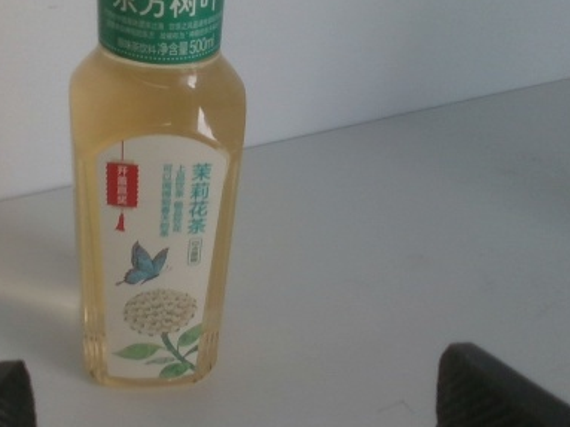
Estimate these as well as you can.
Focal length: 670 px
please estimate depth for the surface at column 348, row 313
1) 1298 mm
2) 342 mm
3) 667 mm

2

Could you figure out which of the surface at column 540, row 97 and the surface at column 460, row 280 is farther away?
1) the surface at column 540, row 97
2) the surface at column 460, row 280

1

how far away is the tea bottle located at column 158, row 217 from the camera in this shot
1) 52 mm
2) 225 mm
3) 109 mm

2

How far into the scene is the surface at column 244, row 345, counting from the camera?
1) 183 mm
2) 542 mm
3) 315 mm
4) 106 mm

3

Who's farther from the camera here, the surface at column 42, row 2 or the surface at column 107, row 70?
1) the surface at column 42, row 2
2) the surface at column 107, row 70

1

